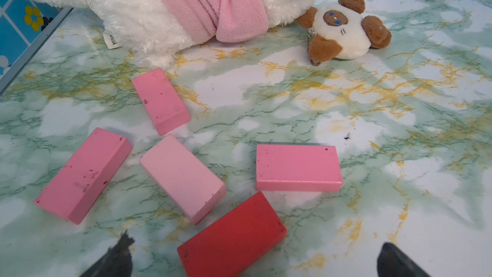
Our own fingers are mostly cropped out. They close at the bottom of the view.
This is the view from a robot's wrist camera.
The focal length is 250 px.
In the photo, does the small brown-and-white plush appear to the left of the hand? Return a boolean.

False

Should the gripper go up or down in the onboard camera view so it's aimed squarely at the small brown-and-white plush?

Up.

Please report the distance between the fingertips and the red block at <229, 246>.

About 62 millimeters.

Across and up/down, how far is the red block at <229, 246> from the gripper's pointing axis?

12 millimeters left, 46 millimeters down.

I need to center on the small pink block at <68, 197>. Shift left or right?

Left.

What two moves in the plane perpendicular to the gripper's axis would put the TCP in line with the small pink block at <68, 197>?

119 millimeters left, 33 millimeters down.

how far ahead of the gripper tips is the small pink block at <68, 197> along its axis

About 62 millimeters.

